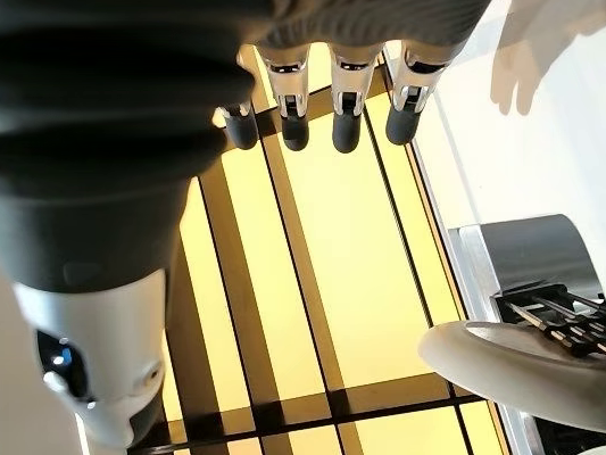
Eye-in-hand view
Depth reading at the point at (287, 21) in millimeters?
71 millimetres.
Depth reading at the point at (158, 230) in millimeters?
63 millimetres.
Depth reading at the point at (558, 117) in millimeters?
145 millimetres.
Depth reading at the point at (160, 356) in millimeters?
78 millimetres.
Depth reading at the point at (94, 226) in millimeters?
56 millimetres.
Depth reading at the point at (35, 151) in millimeters?
48 millimetres.
What is the distance between the camera and the point at (546, 110) in millimeters?
The point at (546, 110) sits about 154 millimetres away.
